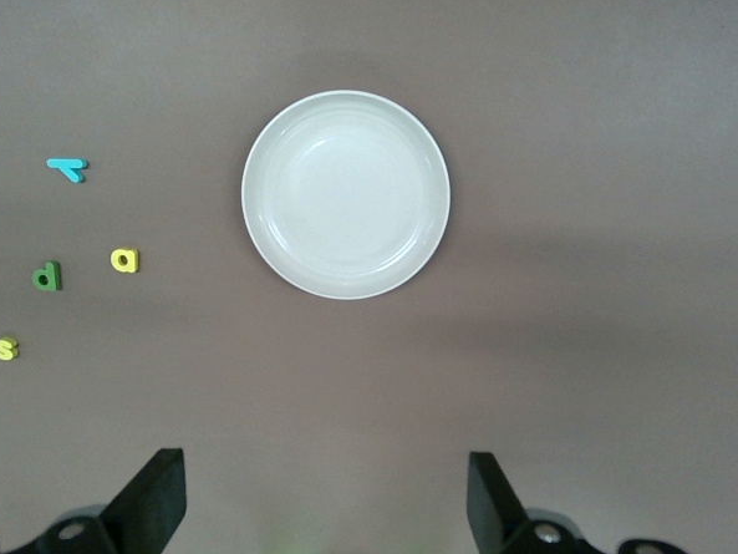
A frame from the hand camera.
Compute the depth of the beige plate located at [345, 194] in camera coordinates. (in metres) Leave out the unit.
0.478
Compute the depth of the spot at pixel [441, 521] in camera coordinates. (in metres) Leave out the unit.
0.604
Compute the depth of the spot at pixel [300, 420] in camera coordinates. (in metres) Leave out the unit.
0.560
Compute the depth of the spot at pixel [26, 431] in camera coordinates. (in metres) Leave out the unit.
0.567
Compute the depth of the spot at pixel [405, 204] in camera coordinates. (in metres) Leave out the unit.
0.480
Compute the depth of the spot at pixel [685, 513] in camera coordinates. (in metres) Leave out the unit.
0.597
